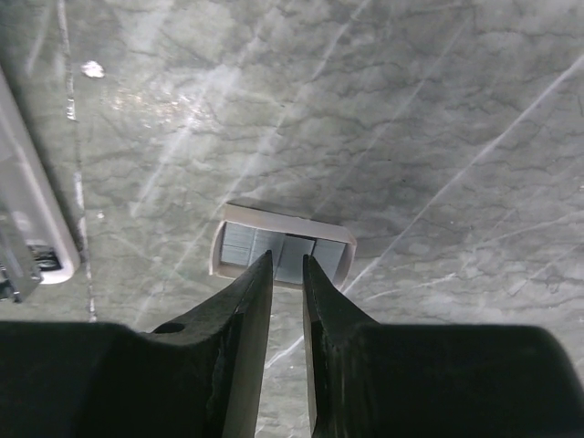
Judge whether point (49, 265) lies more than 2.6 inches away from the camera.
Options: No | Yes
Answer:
Yes
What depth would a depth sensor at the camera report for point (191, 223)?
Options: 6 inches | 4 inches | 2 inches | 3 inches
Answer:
6 inches
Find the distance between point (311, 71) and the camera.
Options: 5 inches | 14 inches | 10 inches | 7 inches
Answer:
5 inches
